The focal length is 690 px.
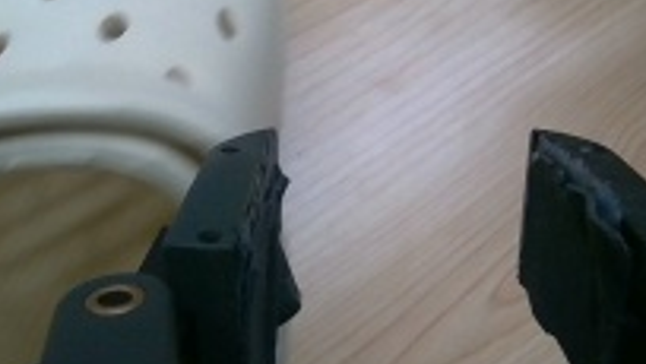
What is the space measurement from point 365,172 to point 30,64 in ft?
0.36

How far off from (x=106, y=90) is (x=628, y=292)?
91 mm

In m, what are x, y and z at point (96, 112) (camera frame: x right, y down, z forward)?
(-0.040, -0.012, 0.123)

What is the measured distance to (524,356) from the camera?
0.20 m

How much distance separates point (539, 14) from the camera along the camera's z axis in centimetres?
25.1

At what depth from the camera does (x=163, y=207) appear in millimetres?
205

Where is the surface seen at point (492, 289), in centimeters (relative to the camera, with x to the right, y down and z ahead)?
(5.2, 3.3, 21.0)

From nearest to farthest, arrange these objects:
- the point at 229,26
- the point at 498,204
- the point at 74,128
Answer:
the point at 74,128 → the point at 229,26 → the point at 498,204

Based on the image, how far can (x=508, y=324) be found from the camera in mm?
207

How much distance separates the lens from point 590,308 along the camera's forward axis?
0.274 feet

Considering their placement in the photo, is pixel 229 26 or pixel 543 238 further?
pixel 229 26

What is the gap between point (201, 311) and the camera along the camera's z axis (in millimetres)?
76

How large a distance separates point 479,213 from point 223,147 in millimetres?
137

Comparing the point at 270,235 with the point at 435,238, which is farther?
the point at 435,238

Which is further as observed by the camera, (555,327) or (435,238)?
(435,238)

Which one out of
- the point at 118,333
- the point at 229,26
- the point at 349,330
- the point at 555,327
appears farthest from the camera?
the point at 349,330

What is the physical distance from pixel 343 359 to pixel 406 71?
0.10 metres

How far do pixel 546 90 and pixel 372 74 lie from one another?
6.2 cm

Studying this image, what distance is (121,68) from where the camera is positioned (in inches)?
5.55

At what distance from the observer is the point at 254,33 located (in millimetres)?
163

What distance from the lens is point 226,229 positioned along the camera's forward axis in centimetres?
7.8

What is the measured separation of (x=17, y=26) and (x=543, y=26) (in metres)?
0.18

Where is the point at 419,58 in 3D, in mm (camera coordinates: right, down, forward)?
(34, -43, 237)
